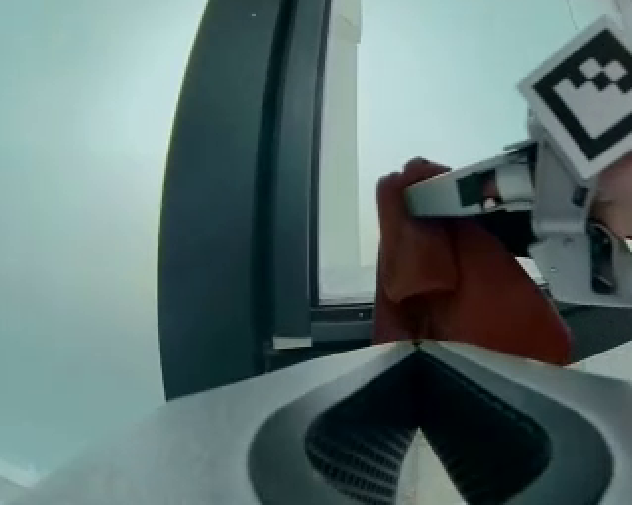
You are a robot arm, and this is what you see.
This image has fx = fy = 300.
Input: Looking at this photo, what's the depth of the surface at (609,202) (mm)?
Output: 119 mm
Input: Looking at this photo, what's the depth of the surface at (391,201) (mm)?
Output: 256 mm
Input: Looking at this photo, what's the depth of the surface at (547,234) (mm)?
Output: 145 mm
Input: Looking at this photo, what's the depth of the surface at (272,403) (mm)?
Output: 81 mm
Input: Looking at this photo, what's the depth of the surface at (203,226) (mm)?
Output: 245 mm
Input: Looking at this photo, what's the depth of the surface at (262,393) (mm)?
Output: 86 mm
